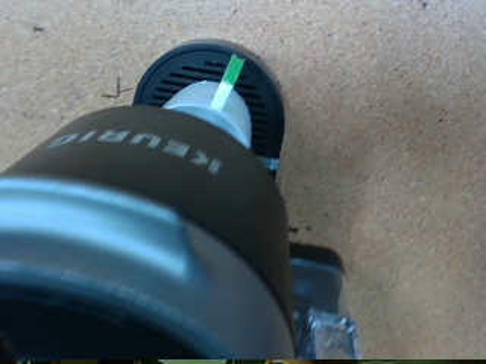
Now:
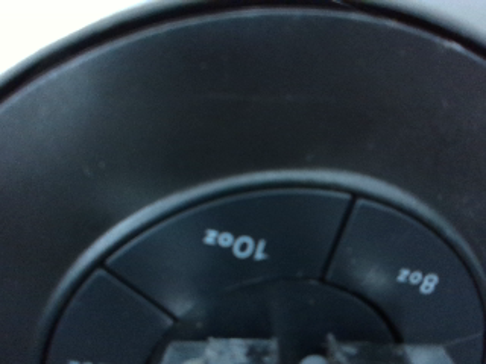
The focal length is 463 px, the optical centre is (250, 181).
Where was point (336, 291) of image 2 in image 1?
out of view
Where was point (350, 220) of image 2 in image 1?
out of view
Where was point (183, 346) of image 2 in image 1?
out of view
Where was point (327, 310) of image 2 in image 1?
out of view
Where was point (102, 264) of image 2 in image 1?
out of view
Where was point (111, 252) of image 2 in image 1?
out of view
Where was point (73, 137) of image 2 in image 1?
out of view
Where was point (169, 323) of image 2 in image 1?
out of view
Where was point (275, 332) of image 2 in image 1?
out of view
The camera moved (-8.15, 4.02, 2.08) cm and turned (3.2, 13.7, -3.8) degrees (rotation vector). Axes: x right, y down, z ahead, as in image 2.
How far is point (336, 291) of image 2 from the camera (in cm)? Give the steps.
Same point in image 1: out of view, so can't triangulate
Depth by eye ≈ 6.4 cm
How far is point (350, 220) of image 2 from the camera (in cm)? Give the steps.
Same point in image 1: out of view, so can't triangulate
Depth by eye ≈ 6.0 cm
